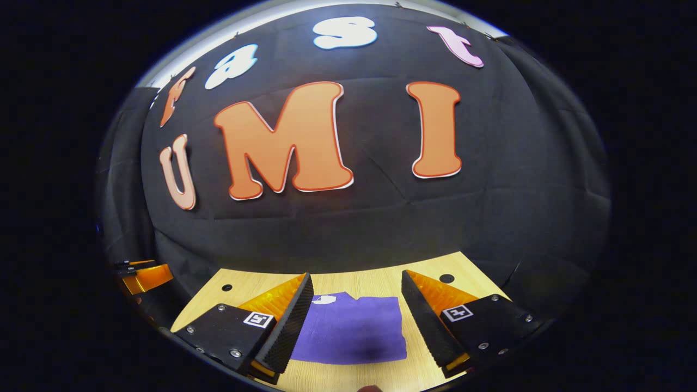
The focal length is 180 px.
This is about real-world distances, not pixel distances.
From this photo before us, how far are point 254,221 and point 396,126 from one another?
0.49 metres

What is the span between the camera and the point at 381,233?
513mm

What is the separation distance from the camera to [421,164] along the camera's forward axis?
0.41 metres

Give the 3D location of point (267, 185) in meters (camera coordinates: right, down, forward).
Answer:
(-0.212, -0.045, 0.411)

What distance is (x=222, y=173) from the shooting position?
38.6 centimetres

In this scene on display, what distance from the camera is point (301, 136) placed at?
0.36m

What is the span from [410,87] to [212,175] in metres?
0.59

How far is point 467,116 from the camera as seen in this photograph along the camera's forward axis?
0.34 meters

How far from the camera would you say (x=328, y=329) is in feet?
1.11

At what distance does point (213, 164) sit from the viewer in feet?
1.22

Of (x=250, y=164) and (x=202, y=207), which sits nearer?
(x=250, y=164)

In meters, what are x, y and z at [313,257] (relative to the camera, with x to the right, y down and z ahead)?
(-0.123, 0.221, 0.556)

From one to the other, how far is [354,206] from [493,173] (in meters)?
0.48

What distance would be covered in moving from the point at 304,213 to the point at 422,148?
0.36m

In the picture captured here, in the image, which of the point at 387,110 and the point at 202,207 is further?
the point at 202,207

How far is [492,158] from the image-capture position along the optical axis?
40.2cm

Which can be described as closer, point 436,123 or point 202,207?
point 436,123

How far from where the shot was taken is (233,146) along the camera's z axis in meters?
0.35

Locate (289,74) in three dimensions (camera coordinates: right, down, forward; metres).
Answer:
(-0.141, -0.337, 0.286)

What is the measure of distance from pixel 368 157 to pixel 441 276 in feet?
1.69

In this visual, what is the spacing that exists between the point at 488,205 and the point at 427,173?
319 mm
